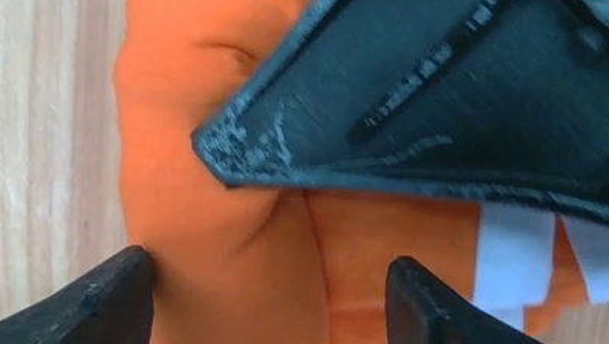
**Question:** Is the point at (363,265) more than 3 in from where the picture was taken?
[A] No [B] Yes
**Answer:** B

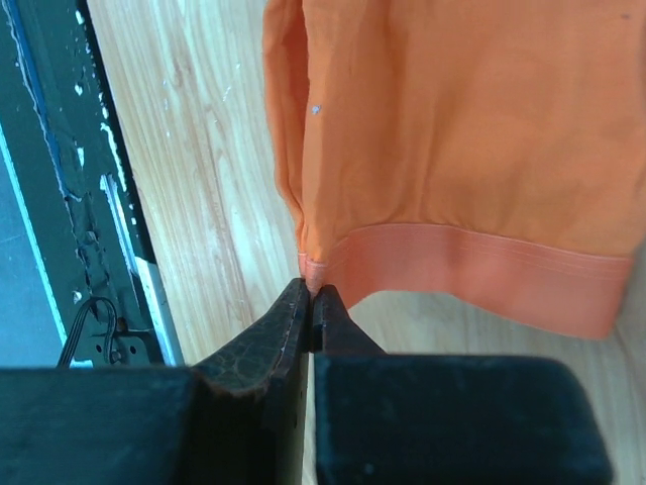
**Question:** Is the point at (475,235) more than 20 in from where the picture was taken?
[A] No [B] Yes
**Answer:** A

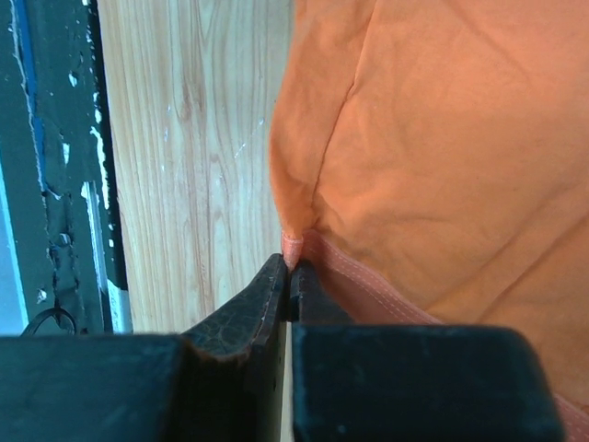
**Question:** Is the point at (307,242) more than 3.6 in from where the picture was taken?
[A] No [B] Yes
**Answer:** B

